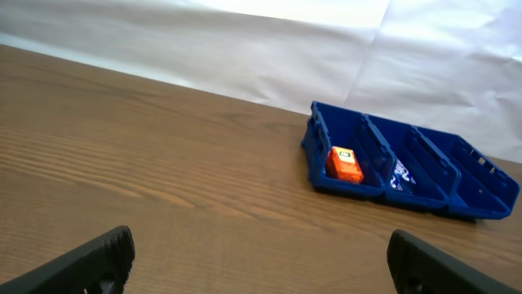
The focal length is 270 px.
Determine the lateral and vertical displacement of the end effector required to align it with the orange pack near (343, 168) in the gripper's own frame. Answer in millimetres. 112 right and 125 down
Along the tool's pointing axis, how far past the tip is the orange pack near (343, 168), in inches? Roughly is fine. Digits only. 11
